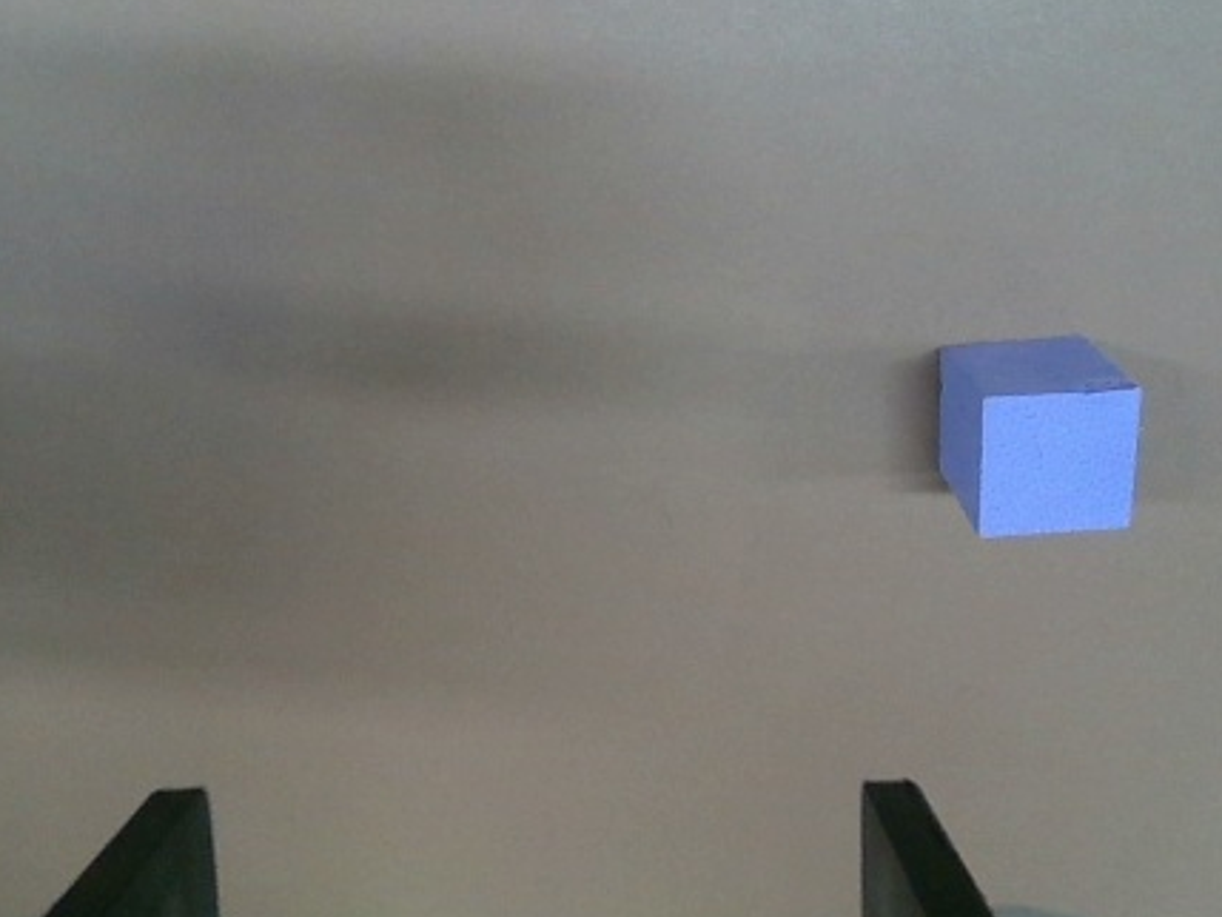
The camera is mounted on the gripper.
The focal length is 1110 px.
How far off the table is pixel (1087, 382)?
Its height is 0.049 metres.
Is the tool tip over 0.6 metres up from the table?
no
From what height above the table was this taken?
It's 0.447 metres up.
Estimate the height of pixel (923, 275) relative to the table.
Its height is 0.000 metres.
